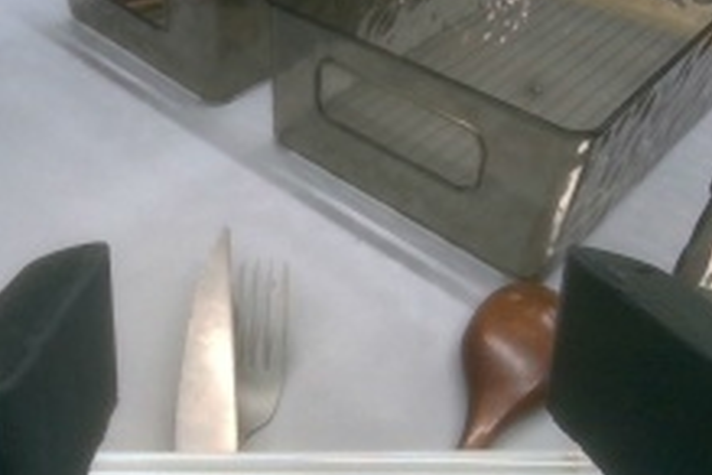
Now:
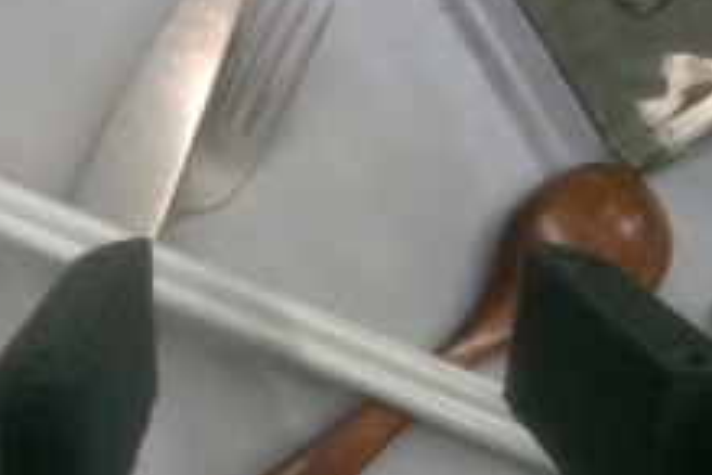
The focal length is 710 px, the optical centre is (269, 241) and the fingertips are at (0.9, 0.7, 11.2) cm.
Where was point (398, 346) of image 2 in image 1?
[431, 453]
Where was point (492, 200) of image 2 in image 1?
[447, 340]
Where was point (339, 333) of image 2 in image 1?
[387, 460]
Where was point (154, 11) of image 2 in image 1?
[176, 320]
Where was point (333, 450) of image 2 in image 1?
out of view
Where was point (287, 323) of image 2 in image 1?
[346, 465]
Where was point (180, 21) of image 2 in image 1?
[197, 316]
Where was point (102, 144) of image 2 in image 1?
[179, 409]
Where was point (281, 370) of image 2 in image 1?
out of view
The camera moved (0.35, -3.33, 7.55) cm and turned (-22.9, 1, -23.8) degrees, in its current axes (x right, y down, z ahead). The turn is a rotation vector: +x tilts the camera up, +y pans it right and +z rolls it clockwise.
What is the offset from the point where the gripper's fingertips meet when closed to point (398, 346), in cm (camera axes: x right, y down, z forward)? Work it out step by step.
Match in image 1: (431, 453)
Lens distortion: small
Corrected for the turn = (431, 453) rotated by (22.9, -1, 23.8) degrees = (373, 213)
Disparity in y = 213 − 346 = -133 px
Pixels from centre = 213 − 241 = -28 px
Depth = (focal length × move down − pixels from centre × move ahead) ÷ disparity = (710 × (-3.33) − (-28) × 7.55) ÷ (-133) = (-2364.3 − (-211.4)) ÷ (-133) = -2152.9 ÷ (-133) = 16.2 cm
Right of the camera = (x − centre x) × depth ÷ focal length = (398 − 269) × 16.2 ÷ 710 = 2.9 cm
Down from the camera = (y − centre y) × depth ÷ focal length = (346 − 241) × 16.2 ÷ 710 = 2.4 cm
From the fingertips = (right, down, depth) − fingertips = (2.9, 2.4, 16.2) − (0.9, 0.7, 11.2) = (2.0, 1.7, 5.0) cm
Between the fingers? no
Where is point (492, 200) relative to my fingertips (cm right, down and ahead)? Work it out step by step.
Match in image 1: (447, 340)
Lens distortion: small
Corrected for the turn = (447, 340) rotated by (22.9, -1, 23.8) degrees = (439, 122)
Disparity in y = 122 − 200 = -78 px
Pixels from centre = 122 − 241 = -119 px
Depth = (focal length × move down − pixels from centre × move ahead) ÷ disparity = (710 × (-3.33) − (-119) × 7.55) ÷ (-78) = (-2364.3 − (-898.45)) ÷ (-78) = -1465.85 ÷ (-78) = 18.8 cm
Right of the camera = (x − centre x) × depth ÷ focal length = (492 − 269) × 18.8 ÷ 710 = 5.9 cm
Down from the camera = (y − centre y) × depth ÷ focal length = (200 − 241) × 18.8 ÷ 710 = -1.1 cm
From the fingertips = (right, down, depth) − fingertips = (5.9, -1.1, 18.8) − (0.9, 0.7, 11.2) = (5.0, -1.8, 7.6) cm
Between the fingers? no
